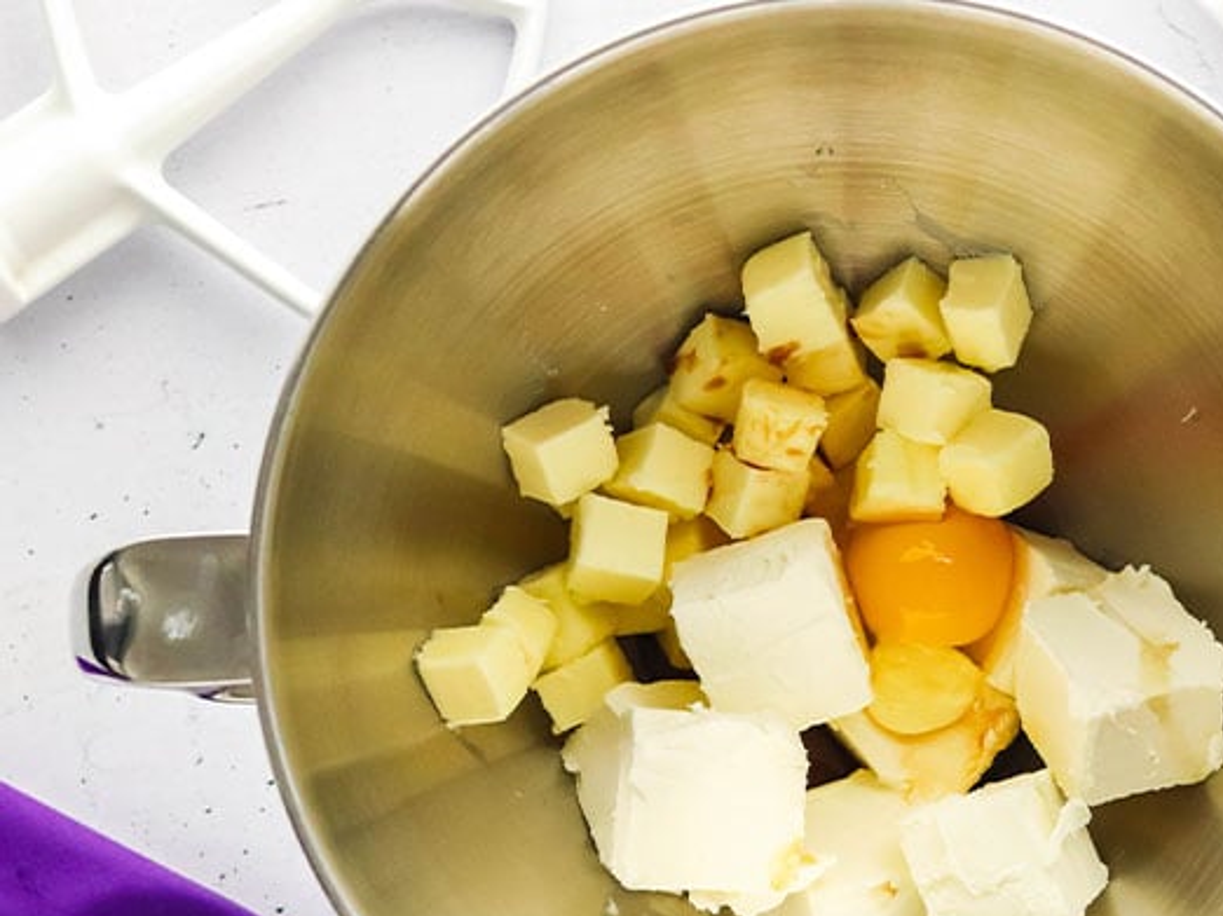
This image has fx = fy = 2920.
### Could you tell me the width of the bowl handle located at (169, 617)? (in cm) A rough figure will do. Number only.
3

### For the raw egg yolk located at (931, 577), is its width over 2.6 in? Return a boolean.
False

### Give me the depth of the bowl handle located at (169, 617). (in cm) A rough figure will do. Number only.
58

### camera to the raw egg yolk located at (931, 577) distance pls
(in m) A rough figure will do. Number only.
0.64

